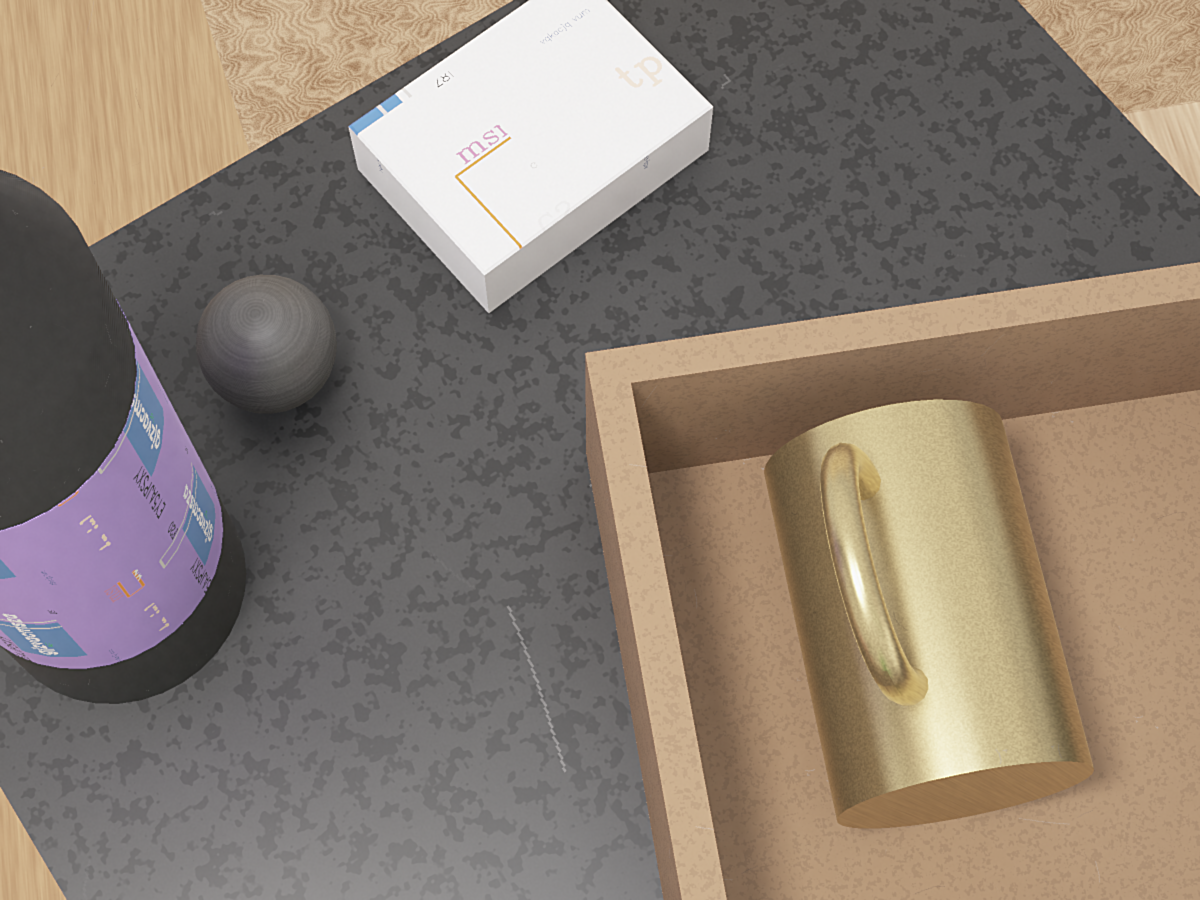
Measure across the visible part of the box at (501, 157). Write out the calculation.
True span: about 9.8 cm
Endpoints: (410, 225), (652, 46)
Apparent span = sqrt((652 - 410)^2 + (225 - 46)^2) = 301 px
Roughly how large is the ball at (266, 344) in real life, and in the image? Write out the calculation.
True span: about 4.2 cm
Endpoints: (217, 295), (315, 393)
Apparent span = sqrt((315 - 217)^2 + (393 - 295)^2) = 139 px
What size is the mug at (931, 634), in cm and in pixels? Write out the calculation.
True span: about 11.8 cm
Endpoints: (883, 406), (969, 815)
Apparent span = sqrt((969 - 883)^2 + (815 - 406)^2) = 418 px
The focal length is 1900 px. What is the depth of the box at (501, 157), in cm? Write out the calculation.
Depth = focal length * true span / apparent span = 1900 * 9.8 / 301 = 61.9 cm
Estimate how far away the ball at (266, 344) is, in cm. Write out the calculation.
Depth = focal length * true span / apparent span = 1900 * 4.2 / 139 = 57.4 cm
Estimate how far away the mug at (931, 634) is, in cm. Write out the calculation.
Depth = focal length * true span / apparent span = 1900 * 11.8 / 418 = 53.6 cm
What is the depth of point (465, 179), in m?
0.599
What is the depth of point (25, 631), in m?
0.495
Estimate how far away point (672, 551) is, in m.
0.580
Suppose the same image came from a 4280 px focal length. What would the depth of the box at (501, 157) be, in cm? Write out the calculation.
Depth = focal length * true span / apparent span = 4280 * 9.8 / 301 = 139.3 cm
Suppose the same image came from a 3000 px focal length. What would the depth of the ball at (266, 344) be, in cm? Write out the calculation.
Depth = focal length * true span / apparent span = 3000 * 4.2 / 139 = 90.6 cm
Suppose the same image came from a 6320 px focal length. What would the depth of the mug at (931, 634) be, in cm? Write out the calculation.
Depth = focal length * true span / apparent span = 6320 * 11.8 / 418 = 178.4 cm
